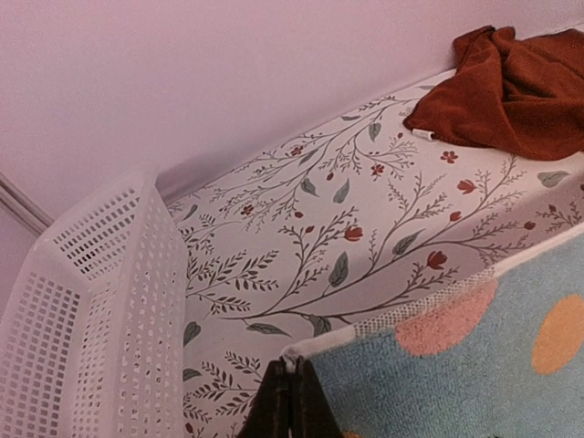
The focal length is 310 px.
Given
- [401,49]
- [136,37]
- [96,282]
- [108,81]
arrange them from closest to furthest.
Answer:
[136,37]
[108,81]
[401,49]
[96,282]

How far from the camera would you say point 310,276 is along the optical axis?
24.9cm

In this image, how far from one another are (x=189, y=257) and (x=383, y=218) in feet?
0.684

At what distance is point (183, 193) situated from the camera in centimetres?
41.7

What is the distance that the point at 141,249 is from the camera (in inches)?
8.18

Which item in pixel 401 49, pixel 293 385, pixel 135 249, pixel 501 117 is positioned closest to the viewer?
pixel 293 385

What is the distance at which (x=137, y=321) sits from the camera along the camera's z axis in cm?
17.7

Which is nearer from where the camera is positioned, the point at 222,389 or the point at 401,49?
the point at 222,389

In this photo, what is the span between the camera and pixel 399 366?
4.10 inches

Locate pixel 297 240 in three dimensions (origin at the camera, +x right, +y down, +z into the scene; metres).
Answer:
(0.008, 0.023, 0.278)

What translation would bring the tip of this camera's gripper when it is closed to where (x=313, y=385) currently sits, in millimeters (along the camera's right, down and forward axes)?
(6, -6, -19)

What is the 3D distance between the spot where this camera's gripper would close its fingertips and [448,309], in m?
0.065

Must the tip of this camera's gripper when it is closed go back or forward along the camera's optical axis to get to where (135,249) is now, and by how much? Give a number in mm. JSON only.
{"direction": "forward", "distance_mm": 104}

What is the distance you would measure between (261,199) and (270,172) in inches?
1.63

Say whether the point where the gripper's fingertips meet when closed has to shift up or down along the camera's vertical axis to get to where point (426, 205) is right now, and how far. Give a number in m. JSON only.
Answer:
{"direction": "up", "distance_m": 0.059}

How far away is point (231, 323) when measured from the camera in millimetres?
252

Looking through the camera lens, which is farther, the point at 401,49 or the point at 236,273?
the point at 401,49

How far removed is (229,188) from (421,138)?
22.8 centimetres

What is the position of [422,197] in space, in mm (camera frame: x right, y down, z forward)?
(113, -15, 246)

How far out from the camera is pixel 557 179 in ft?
0.631

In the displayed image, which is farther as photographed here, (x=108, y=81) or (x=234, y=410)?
(x=108, y=81)

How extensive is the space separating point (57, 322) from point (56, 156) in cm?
22.6

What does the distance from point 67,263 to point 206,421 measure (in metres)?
0.294

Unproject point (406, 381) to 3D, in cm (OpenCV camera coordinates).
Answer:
(4.6, 6.5, 10.3)

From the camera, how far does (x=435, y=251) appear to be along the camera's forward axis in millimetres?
213

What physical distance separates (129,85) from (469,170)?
37.4cm

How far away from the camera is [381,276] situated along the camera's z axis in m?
0.221
